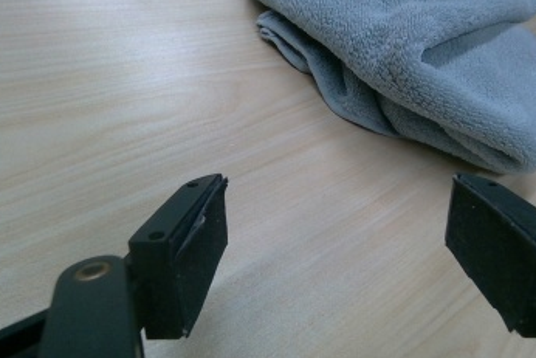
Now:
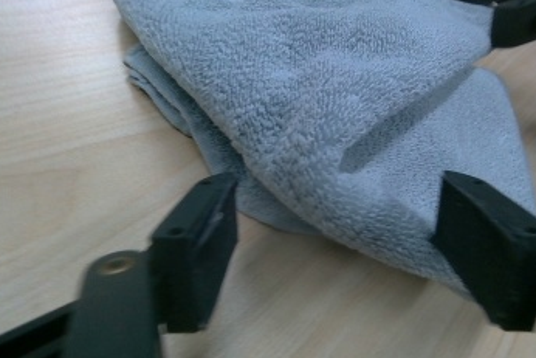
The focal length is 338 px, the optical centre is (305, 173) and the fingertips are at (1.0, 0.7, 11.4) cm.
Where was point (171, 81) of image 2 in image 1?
[296, 30]
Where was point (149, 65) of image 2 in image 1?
[277, 24]
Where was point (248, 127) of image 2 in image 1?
[359, 45]
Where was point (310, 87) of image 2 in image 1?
[399, 21]
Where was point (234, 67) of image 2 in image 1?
[348, 11]
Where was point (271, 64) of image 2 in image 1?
[372, 10]
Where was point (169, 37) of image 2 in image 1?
out of view
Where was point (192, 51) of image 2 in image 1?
[319, 5]
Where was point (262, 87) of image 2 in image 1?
[368, 21]
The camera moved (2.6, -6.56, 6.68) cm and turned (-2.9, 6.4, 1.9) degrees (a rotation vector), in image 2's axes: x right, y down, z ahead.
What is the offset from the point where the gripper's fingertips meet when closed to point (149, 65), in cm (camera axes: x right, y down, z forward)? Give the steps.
Match in image 1: (277, 24)
Lens distortion: small
Corrected for the turn = (277, 24) rotated by (2.9, -6.4, -1.9) degrees = (232, 2)
Parallax in x = 232 - 149 = 83 px
Pixels from centre = 232 - 305 = -73 px
Depth = (focal length * move right - pixels from centre * move ahead) / parallax = (338 * 2.6 - (-73) * 6.68) / 83 = (878.8 - (-487.64)) / 83 = 1366.44 / 83 = 16.5 cm
Right of the camera = (x - centre x) * depth / focal length = (149 - 305) * 16.5 / 338 = -7.6 cm
Down from the camera = (y - centre y) * depth / focal length = (65 - 173) * 16.5 / 338 = -5.3 cm
Offset = (right, down, depth) - fingertips = (-7.6, -5.3, 16.5) - (1.0, 0.7, 11.4) = (-8.6, -6.0, 5.1) cm
Between the fingers? no
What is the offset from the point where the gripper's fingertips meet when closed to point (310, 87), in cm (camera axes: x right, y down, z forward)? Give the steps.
Match in image 1: (399, 21)
Lens distortion: small
Corrected for the turn = (399, 21) rotated by (2.9, -6.4, -1.9) degrees = (356, 1)
Parallax in y = 1 - 87 = -86 px
Pixels from centre = 1 - 173 = -172 px
Depth = (focal length * move down - pixels from centre * move ahead) / parallax = (338 * (-6.56) - (-172) * 6.68) / (-86) = (-2217.28 - (-1148.96)) / (-86) = -1068.32 / (-86) = 12.4 cm
Right of the camera = (x - centre x) * depth / focal length = (310 - 305) * 12.4 / 338 = 0.2 cm
Down from the camera = (y - centre y) * depth / focal length = (87 - 173) * 12.4 / 338 = -3.2 cm
Offset = (right, down, depth) - fingertips = (0.2, -3.2, 12.4) - (1.0, 0.7, 11.4) = (-0.8, -3.9, 1.0) cm
Between the fingers? no
